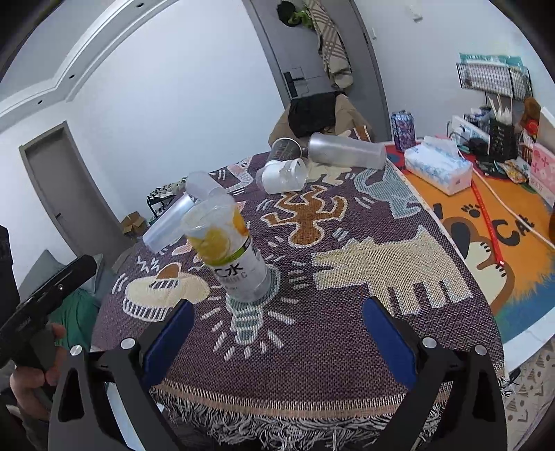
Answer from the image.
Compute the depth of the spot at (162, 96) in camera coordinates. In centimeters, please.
149.6
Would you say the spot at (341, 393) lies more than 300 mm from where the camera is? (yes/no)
no
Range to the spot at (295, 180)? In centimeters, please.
43.6
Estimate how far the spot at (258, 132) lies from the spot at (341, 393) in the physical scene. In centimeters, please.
195.4
